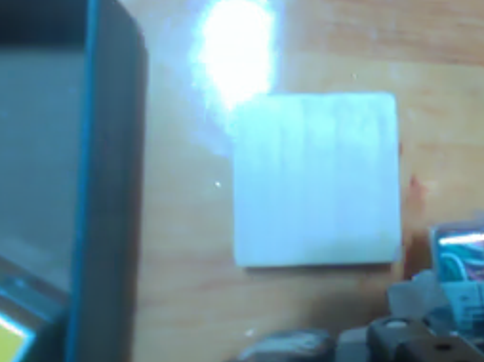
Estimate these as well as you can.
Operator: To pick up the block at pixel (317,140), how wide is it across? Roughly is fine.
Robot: ~47 millimetres
